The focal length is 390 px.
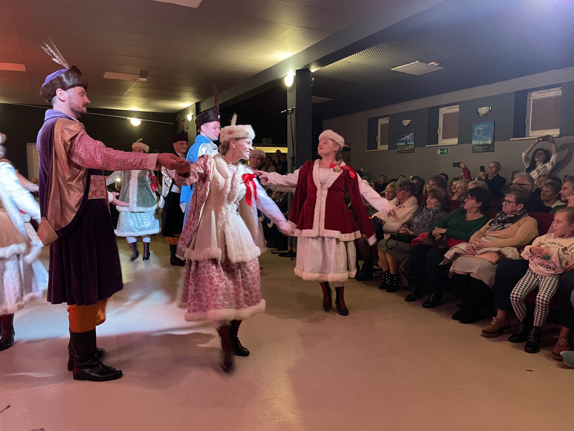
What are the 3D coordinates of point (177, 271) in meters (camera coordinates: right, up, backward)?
(-1.33, -0.68, -4.78)

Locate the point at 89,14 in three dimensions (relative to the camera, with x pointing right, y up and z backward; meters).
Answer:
(-2.13, 2.17, -4.25)

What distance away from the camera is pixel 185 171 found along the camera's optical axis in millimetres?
1999

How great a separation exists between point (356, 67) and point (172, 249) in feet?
13.6

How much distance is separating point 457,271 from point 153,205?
3.97 metres

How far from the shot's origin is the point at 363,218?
329 cm

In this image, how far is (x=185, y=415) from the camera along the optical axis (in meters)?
1.90

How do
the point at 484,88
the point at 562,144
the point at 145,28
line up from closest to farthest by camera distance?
the point at 145,28 → the point at 562,144 → the point at 484,88

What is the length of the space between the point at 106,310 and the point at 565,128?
724 cm

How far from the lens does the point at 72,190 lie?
2.04 meters

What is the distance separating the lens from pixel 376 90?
326 inches

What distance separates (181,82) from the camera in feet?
24.5

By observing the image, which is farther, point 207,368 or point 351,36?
point 351,36

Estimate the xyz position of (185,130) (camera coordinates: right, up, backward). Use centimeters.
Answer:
(-120, 100, -466)

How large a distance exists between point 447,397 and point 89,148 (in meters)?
2.22

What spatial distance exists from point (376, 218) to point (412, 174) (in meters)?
5.77

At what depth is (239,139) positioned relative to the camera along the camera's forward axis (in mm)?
2381

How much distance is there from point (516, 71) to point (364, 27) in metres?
3.93

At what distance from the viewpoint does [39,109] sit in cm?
1016

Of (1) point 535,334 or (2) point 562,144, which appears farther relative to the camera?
(2) point 562,144

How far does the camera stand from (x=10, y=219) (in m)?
2.63

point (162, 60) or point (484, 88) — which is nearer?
point (162, 60)

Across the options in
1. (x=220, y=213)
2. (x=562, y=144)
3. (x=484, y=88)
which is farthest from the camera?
(x=484, y=88)
